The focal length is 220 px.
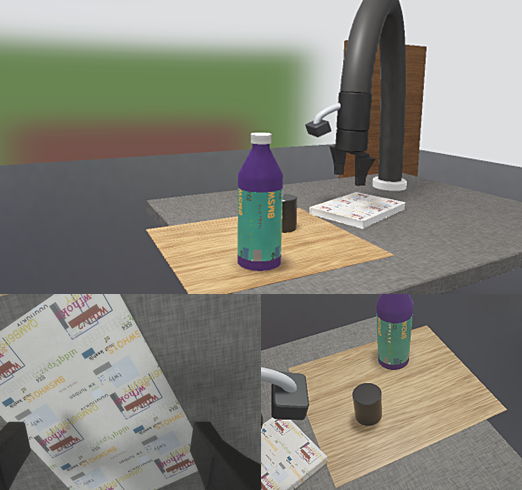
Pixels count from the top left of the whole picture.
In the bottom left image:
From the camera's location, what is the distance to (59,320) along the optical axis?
14.6 centimetres

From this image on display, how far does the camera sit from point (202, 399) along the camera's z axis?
0.193 metres

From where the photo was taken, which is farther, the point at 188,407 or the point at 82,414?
the point at 188,407

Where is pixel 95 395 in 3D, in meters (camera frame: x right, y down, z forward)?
(-0.027, 0.003, 0.168)

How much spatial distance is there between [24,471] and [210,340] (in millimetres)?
213

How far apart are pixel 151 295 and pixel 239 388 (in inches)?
4.33

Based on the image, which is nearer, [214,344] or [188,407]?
[214,344]

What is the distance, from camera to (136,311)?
6.35 inches

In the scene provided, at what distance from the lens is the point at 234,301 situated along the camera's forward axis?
16.2 centimetres

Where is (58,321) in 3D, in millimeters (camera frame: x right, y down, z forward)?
(-49, -48, 146)

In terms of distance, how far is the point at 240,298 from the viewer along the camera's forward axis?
161 mm

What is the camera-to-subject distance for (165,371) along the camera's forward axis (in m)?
0.181

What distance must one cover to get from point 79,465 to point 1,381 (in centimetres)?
9.6

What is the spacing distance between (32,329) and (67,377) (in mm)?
41

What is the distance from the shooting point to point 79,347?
153 mm

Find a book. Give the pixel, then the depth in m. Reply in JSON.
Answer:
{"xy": [90, 395], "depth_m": 0.168}

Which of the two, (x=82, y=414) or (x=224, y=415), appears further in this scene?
(x=224, y=415)

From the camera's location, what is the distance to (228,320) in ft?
0.549
